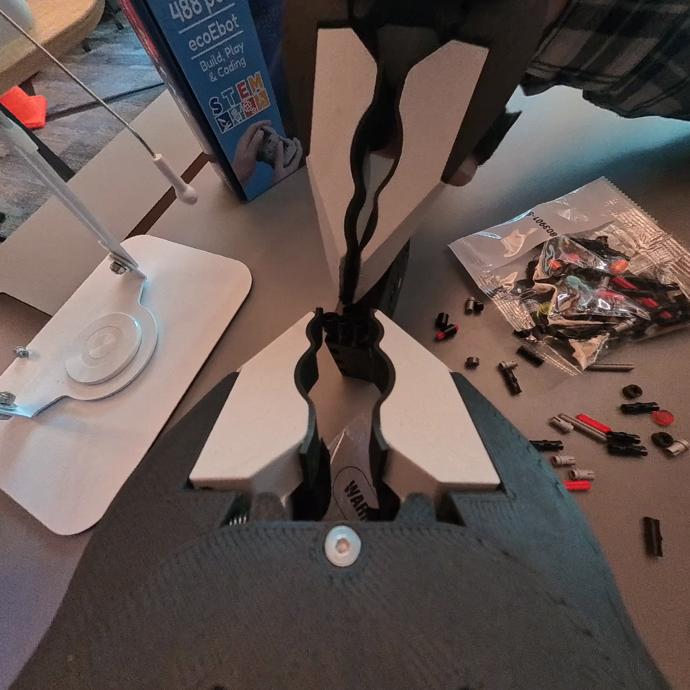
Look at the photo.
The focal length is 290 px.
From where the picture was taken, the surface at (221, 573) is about 4.6 centimeters away.
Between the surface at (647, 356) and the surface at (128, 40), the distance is 406.9 centimeters.
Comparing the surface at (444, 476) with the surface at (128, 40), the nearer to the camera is the surface at (444, 476).
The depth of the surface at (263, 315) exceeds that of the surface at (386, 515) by 9.3 centimeters.
